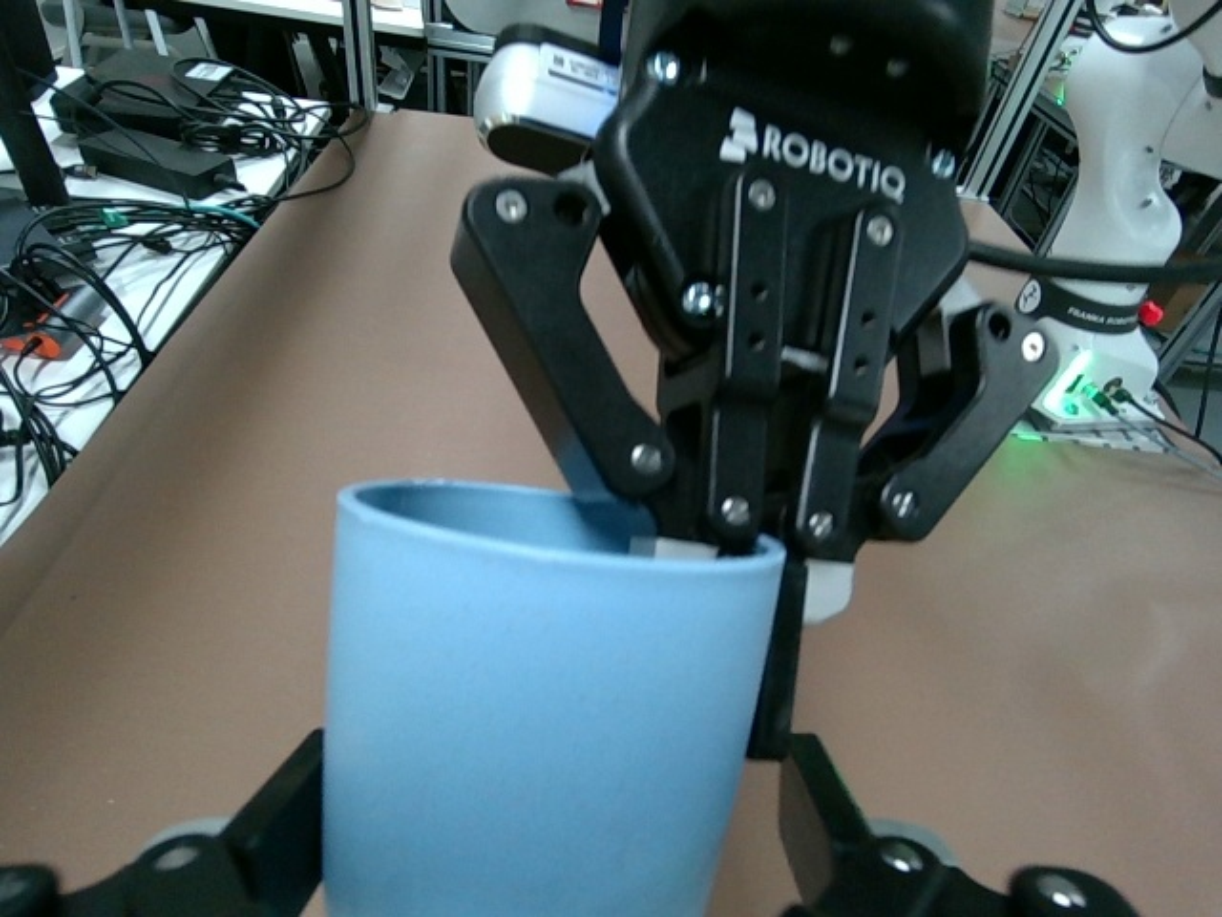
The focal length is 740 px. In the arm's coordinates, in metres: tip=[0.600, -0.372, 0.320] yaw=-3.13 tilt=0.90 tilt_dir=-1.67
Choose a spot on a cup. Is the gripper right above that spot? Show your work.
Cup: at (541, 686)
Where the gripper would land: (570, 746)
Error right in the image ≈ -0.008 m
Error up in the image ≈ -0.017 m, after correcting for the viewing angle (in raw pixels, the point is above the landing spot)
Image right, in the arm's axes = (cos(yaw), sin(yaw)) = (cos(-3.13), sin(-3.13)) = (-1.000, -0.012)
Image up, in the arm's axes = (-sin(yaw), cos(yaw)) = (0.012, -1.000)
Move = error right × image right + error up × image up = -0.008 × (-1.000, -0.012) + (-0.017) × (0.012, -1.000) = (0.008, 0.017) m
Target = tip + move = (0.600, -0.372) + (0.008, 0.017) = (0.608, -0.355) m
Length of the move = √(0.008² + 0.017²) = 0.019 m
Lined up (within 0.02 m)? 0.019 < 0.02, so yes
